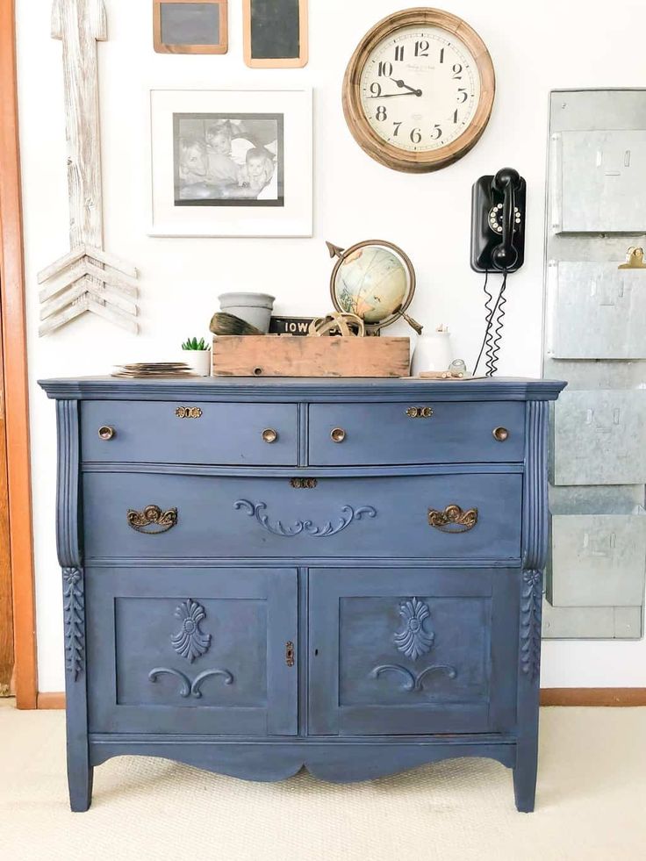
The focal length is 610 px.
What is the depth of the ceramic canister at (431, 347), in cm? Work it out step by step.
Edges: (440, 325), (440, 374)
Real size ≈ 14.6 cm
Apparent size = 374 − 325 = 49 px
Depth = focal length × real size / apparent size = 610 × 14.6 / 49 = 181.8 cm
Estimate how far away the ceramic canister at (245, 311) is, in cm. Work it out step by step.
Edges: (218, 310), (273, 310)
Real size ≈ 16.7 cm
Apparent size = 273 − 218 = 55 px
Depth = focal length × real size / apparent size = 610 × 16.7 / 55 = 185.2 cm
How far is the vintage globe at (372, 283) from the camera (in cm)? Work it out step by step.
Edges: (372, 240), (372, 326)
Real size ≈ 25.2 cm
Apparent size = 326 − 240 = 86 px
Depth = focal length × real size / apparent size = 610 × 25.2 / 86 = 178.7 cm
